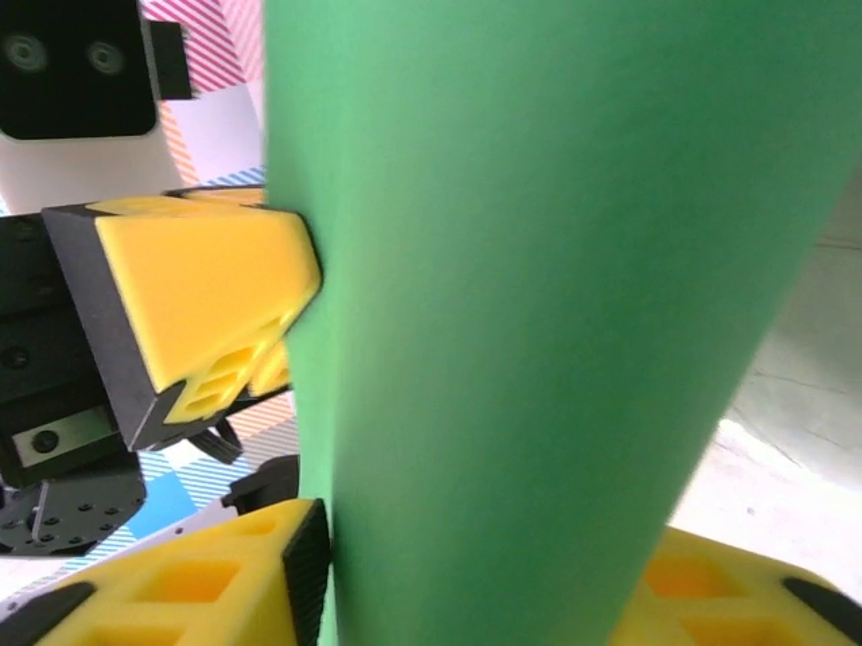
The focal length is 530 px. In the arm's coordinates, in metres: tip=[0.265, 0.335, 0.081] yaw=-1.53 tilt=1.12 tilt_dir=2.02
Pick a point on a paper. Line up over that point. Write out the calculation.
Paper: pixel (539, 296)
Going straight down, the gripper lands at: (433, 524)
Gap right in the picture ≈ 0.004 m
Gap up in the picture ≈ 0.056 m
Picture right, in the arm's axes = (cos(yaw), sin(yaw)) = (cos(-1.53), sin(-1.53)) = (0.041, -0.999)
Picture up, in the arm's axes = (-sin(yaw), cos(yaw)) = (0.999, 0.041)
Move = gap right × picture right + gap up × picture up = 0.004 × (0.041, -0.999) + 0.056 × (0.999, 0.041) = (0.056, -0.002) m
Target = tip + move = (0.265, 0.335) + (0.056, -0.002) = (0.321, 0.333) m
Length of the move = √(0.056² + (-0.002)²) = 0.056 m
Lined up to begin with (within 0.02 m)? 0.056 ≥ 0.02, so no
